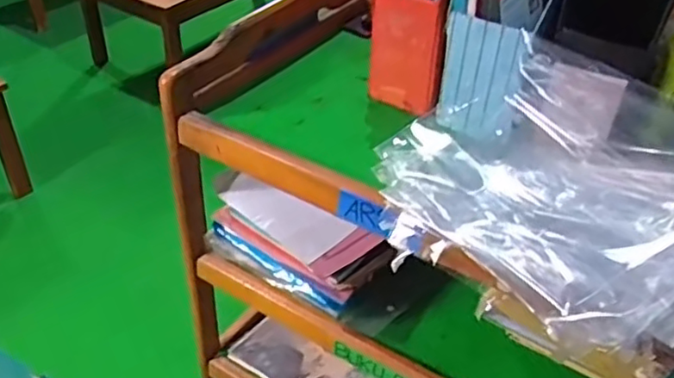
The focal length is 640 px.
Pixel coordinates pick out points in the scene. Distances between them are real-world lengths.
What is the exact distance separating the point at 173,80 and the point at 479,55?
40.0 centimetres

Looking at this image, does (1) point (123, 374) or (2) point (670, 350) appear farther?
(1) point (123, 374)

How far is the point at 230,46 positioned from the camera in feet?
2.97

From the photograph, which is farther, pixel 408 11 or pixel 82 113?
pixel 82 113

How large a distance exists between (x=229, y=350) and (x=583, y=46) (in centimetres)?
83.3

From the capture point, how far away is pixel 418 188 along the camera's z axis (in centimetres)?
72.1

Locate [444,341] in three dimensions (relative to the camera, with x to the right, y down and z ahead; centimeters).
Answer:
(15.5, 22.2, 93.8)

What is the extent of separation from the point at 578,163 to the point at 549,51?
14.0 cm

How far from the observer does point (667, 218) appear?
679 millimetres

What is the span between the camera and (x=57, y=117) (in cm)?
182.3

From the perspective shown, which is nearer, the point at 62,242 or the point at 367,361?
the point at 367,361

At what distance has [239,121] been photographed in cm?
92.1

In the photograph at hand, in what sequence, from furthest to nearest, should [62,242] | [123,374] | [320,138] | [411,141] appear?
1. [62,242]
2. [123,374]
3. [320,138]
4. [411,141]

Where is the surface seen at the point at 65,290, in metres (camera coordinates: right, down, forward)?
(-0.652, 0.245, 1.515)

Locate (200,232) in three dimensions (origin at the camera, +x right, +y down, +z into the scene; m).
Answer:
(-0.219, 0.071, 1.021)

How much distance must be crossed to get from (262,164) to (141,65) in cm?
148.9

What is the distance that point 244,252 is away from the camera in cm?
100.7

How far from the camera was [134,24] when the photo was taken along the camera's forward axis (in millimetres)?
2095

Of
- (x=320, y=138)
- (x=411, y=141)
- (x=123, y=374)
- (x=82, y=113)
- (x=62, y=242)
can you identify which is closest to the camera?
(x=411, y=141)

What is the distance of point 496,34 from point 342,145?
0.23 meters

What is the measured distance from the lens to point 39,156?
1.78 m

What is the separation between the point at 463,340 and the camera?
3.033ft

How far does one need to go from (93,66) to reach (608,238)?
6.668 ft
